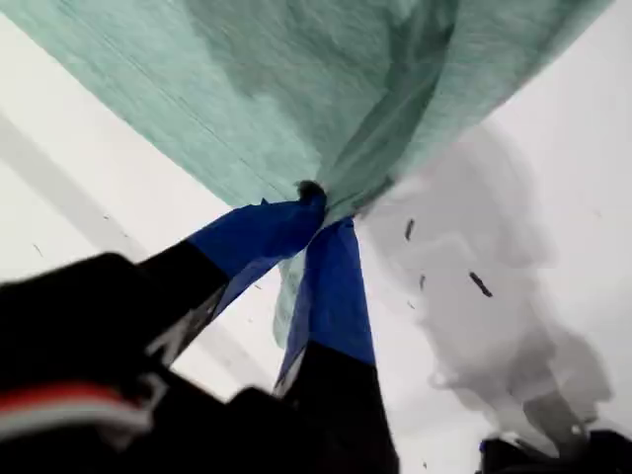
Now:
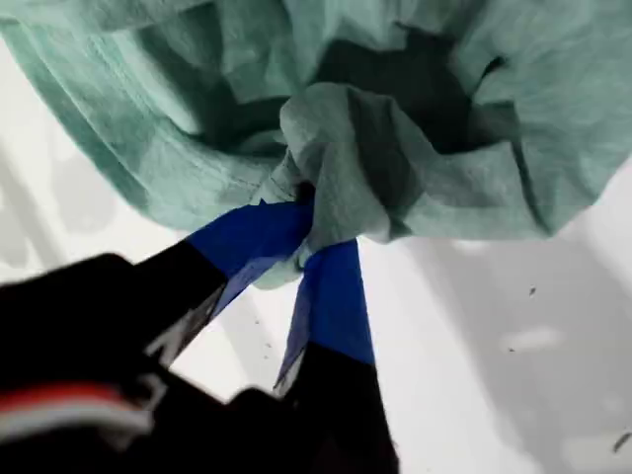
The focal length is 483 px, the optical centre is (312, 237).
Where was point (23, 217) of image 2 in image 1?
out of view
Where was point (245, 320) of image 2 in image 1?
[91, 197]
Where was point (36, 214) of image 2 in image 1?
out of view
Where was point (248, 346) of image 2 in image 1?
[106, 223]
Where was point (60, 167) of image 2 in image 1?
out of view
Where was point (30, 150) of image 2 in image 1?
out of view
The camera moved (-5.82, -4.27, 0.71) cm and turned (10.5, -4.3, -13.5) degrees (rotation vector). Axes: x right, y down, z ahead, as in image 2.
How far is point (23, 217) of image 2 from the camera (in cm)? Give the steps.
In image 1: out of view, so can't triangulate
Estimated depth ≈ 32.8 cm
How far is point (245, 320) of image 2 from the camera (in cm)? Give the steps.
In image 1: (91, 197)
Lens distortion: small
With the camera's turn undone = (91, 197) rotated by (-10.5, 4.3, 13.5) degrees = (139, 240)
Parallax in x = 139 − 245 = -106 px
Pixels from centre = 139 − 312 = -173 px
Depth = (focal length × move right − pixels from centre × move ahead) / parallax = (483 × (-5.82) − (-173) × 0.71) / (-106) = (-2811.06 − (-122.83)) / (-106) = -2688.23 / (-106) = 25.4 cm
